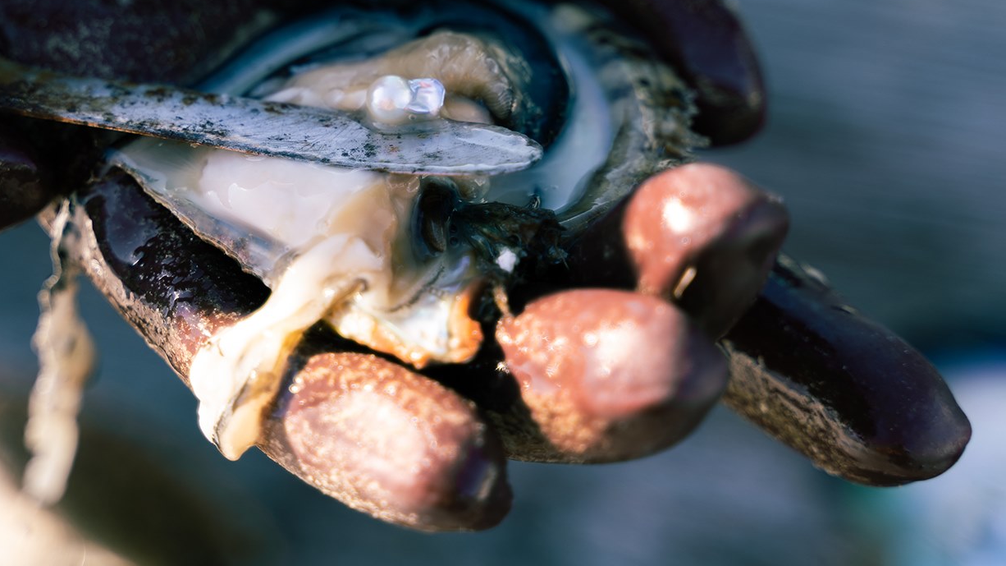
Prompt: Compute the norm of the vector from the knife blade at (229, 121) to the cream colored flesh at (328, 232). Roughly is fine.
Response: 3 centimeters

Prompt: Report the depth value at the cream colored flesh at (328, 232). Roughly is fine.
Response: 17 centimeters

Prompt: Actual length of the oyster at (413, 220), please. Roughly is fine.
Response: 9 centimeters

